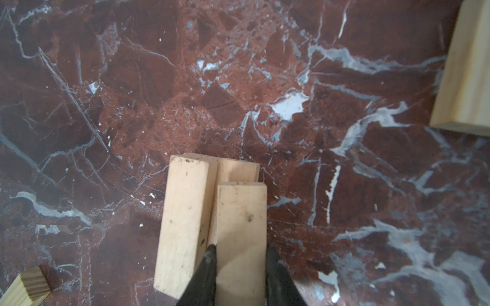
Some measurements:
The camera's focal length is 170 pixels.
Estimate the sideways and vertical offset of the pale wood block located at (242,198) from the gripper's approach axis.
The sideways and vertical offset from the gripper's axis to the pale wood block located at (242,198) is 0.3 centimetres to the right and 3.0 centimetres up.
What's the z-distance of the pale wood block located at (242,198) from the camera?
The distance from the camera to the pale wood block located at (242,198) comes out to 8.6 centimetres.
